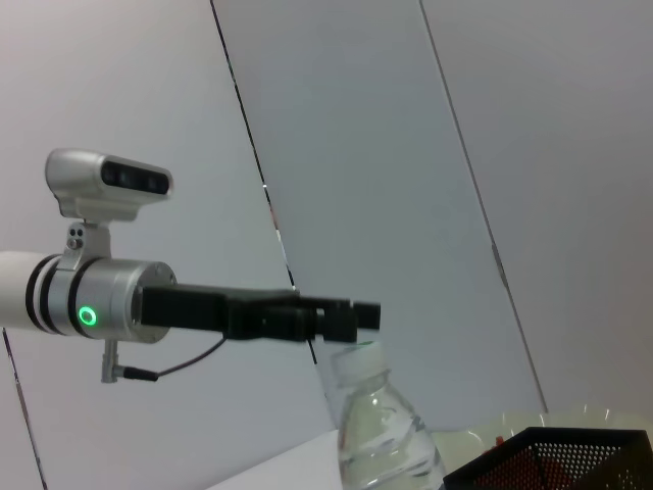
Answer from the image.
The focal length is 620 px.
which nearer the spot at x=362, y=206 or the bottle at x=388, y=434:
the bottle at x=388, y=434
